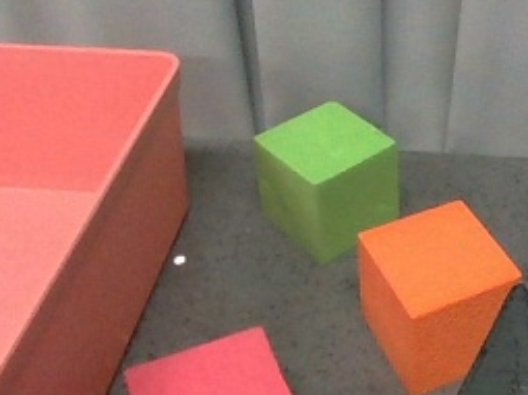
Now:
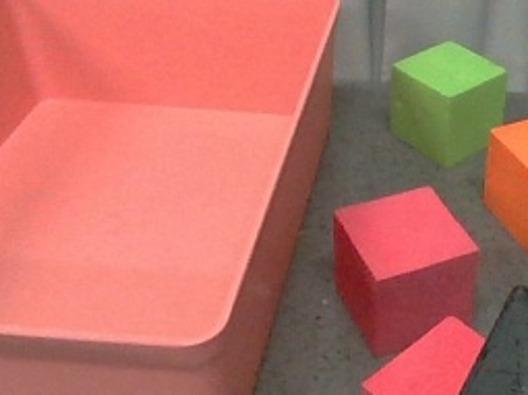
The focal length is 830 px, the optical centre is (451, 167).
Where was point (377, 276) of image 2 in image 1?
out of view
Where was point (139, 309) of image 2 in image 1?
out of view
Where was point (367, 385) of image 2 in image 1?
out of view
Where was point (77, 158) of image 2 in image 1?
out of view
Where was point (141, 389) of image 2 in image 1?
out of view
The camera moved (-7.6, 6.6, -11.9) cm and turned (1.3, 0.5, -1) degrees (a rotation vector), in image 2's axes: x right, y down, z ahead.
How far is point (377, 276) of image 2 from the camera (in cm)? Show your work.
Same point in image 1: out of view, so can't triangulate
Depth by eye ≈ 41.3 cm
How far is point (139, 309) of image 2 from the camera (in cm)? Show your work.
Same point in image 1: out of view, so can't triangulate
Depth by eye ≈ 46.3 cm
